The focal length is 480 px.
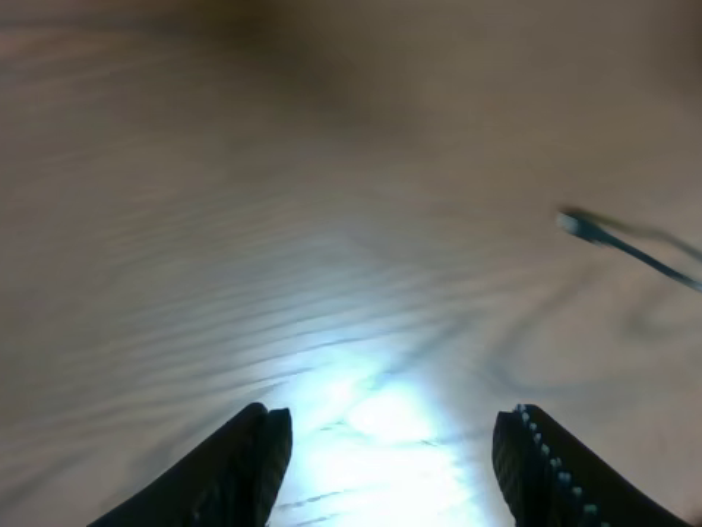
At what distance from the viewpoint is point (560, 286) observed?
270 mm

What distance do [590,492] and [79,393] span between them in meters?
0.252

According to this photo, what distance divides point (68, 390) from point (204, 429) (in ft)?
0.223

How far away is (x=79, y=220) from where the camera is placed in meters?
0.237

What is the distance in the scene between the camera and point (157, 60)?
0.759ft

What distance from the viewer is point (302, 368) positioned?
0.259 metres

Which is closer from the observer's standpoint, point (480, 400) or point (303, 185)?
point (303, 185)

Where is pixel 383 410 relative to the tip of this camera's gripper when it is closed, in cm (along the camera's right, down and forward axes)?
(1.1, 4.9, 17.2)

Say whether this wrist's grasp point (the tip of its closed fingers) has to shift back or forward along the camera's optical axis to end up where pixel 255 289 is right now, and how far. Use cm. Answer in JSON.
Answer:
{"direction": "forward", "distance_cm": 15.6}

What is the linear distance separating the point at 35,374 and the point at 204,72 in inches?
6.59

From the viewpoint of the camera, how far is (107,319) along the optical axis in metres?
0.244

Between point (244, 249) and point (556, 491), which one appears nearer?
point (556, 491)

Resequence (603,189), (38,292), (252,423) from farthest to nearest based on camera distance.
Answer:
(603,189) > (38,292) > (252,423)

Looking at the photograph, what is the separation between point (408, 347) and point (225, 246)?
11.1cm

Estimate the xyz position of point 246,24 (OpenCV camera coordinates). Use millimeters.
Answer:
(-50, -115, 233)

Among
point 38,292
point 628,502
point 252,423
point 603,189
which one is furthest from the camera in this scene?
point 603,189

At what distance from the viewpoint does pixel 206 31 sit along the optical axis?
0.232 metres

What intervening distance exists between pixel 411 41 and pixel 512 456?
0.216m

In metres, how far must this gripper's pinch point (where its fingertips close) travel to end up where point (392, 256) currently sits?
0.167

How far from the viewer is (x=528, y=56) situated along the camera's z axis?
0.822ft

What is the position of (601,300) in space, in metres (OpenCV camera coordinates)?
(0.152, 0.023, 0.275)

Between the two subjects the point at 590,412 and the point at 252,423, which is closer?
the point at 252,423

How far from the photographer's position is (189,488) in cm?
6.5

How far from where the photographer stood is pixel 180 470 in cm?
6.9

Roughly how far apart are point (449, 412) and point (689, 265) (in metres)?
0.177

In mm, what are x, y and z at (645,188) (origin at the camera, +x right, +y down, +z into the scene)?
(177, -45, 269)

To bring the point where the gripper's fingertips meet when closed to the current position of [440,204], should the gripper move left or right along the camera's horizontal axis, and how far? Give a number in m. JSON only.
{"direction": "right", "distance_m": 0.041}
